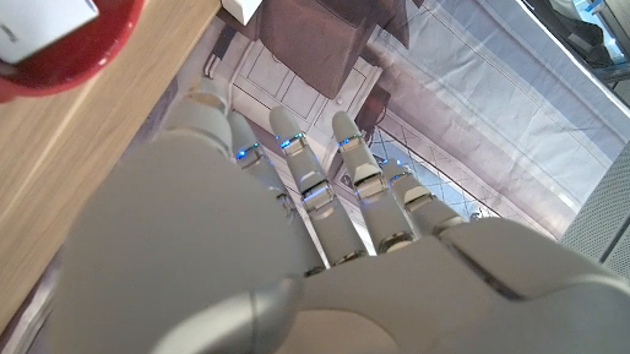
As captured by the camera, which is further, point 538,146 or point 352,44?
point 538,146

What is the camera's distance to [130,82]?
0.342 metres

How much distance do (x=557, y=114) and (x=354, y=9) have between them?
1.547ft

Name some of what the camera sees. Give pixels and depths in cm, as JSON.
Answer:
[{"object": "card", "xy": [26, 6], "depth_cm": 12.7}, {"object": "cup", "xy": [121, 12], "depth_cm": 15.4}]

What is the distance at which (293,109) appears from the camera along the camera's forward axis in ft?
1.599

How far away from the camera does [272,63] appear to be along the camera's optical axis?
47.4cm

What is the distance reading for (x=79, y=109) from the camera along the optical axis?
0.927ft

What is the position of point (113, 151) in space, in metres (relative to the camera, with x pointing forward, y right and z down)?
(0.409, -0.302, -0.035)

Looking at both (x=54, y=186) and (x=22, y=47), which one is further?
(x=54, y=186)

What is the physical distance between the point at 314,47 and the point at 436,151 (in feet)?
0.964

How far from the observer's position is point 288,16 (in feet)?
1.550

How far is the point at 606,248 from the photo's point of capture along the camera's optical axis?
1.133 meters

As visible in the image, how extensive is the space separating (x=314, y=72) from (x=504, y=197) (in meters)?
0.459

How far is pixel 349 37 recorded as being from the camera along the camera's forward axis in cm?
49.1

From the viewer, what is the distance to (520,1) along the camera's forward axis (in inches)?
21.14

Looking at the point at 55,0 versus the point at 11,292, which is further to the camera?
the point at 11,292

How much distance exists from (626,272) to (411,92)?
1.249m

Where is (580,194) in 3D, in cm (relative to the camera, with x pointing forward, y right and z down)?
(60.9, 59.4, 3.6)
